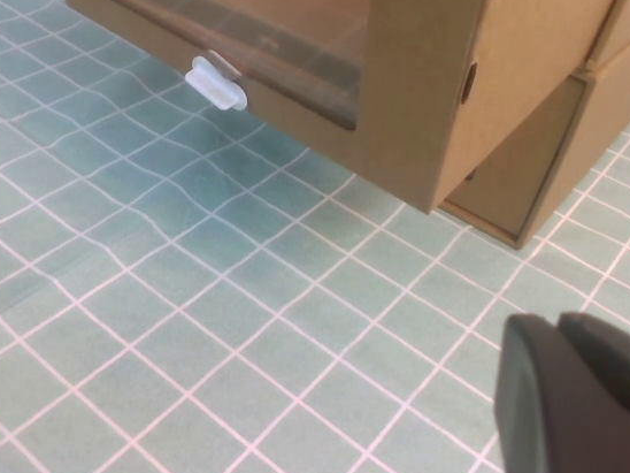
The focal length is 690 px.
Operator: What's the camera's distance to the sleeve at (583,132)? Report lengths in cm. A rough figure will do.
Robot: 46 cm
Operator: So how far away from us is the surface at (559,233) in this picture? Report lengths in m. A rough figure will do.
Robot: 0.53 m
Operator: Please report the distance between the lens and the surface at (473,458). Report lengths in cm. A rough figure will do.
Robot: 38 cm
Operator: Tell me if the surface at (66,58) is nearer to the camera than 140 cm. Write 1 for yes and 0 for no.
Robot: 1
